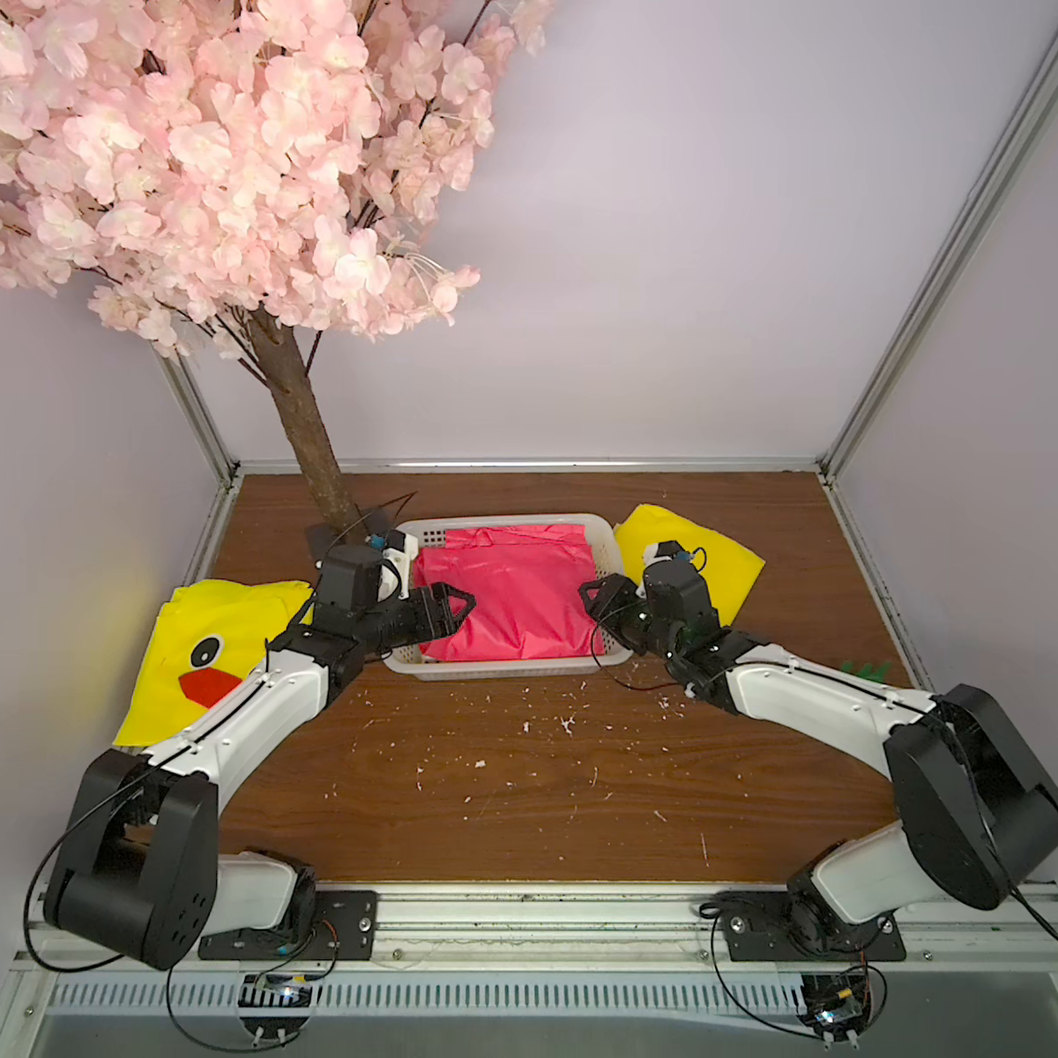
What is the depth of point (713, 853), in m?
0.801
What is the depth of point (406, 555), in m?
0.806
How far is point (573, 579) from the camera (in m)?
0.966
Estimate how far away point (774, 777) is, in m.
0.864
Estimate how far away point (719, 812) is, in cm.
84.5
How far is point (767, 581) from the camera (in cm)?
106.5
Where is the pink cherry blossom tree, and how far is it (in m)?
(285, 191), 0.512 m
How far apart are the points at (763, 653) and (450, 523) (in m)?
0.529
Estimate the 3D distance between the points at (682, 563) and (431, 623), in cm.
29.7
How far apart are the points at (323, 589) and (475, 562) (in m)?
0.338
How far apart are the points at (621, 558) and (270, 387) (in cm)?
54.8
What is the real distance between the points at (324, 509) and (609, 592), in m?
0.471
